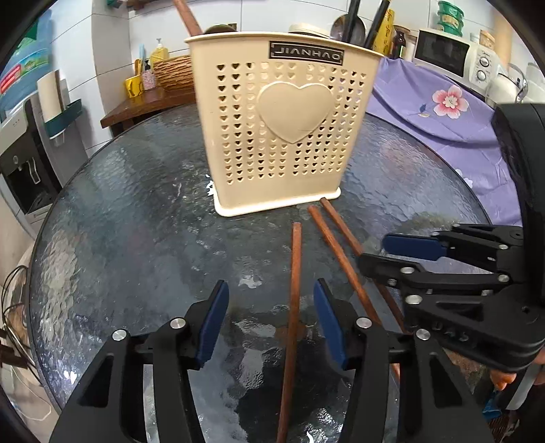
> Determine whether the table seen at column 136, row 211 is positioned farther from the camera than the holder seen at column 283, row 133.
yes
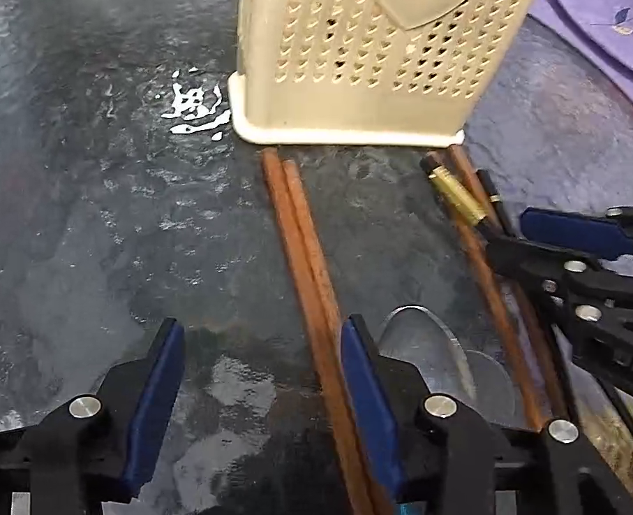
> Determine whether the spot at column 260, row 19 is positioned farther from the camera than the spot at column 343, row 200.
no
